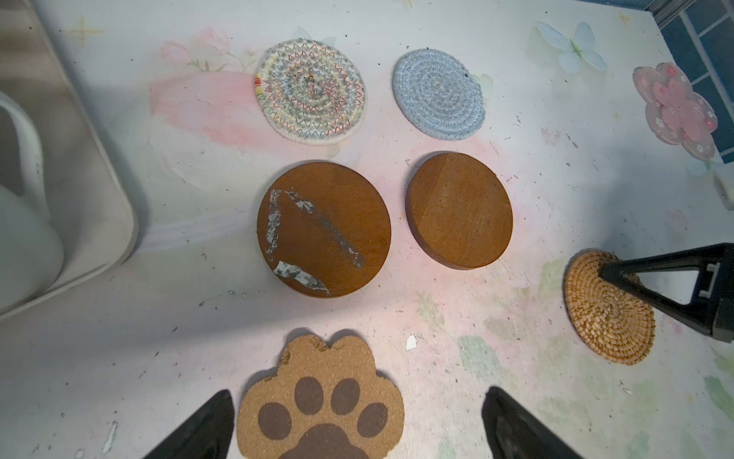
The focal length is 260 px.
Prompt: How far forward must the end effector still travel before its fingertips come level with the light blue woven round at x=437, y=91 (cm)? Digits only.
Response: 25.9

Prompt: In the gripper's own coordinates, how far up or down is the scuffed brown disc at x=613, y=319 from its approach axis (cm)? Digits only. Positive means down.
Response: 9.0

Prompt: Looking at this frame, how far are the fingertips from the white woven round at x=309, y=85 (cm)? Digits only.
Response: 25.1

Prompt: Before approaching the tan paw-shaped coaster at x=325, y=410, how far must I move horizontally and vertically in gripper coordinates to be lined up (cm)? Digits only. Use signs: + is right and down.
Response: [-2.2, 9.1]

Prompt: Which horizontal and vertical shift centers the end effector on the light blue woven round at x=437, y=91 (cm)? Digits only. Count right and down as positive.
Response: [9.0, -10.5]

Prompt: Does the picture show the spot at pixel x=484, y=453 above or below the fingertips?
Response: below

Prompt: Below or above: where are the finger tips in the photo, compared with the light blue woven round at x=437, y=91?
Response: below

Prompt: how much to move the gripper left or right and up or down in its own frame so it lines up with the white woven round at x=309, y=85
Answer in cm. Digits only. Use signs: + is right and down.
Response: [-4.3, -10.8]

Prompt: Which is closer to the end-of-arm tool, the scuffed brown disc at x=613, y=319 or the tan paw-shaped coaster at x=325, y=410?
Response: tan paw-shaped coaster

